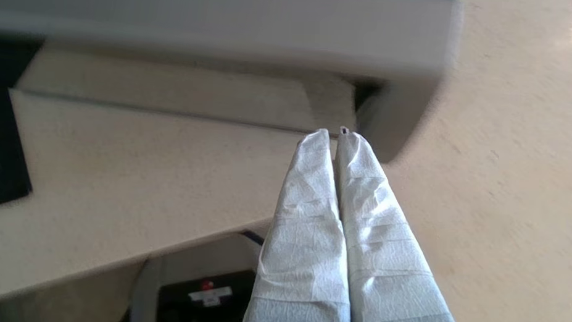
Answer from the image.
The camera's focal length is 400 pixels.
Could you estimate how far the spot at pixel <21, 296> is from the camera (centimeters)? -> 47.6 cm
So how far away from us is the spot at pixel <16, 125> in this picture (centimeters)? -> 47.5 cm
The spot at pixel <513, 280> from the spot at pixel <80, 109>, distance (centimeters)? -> 51.1 cm
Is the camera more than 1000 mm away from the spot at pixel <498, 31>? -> No
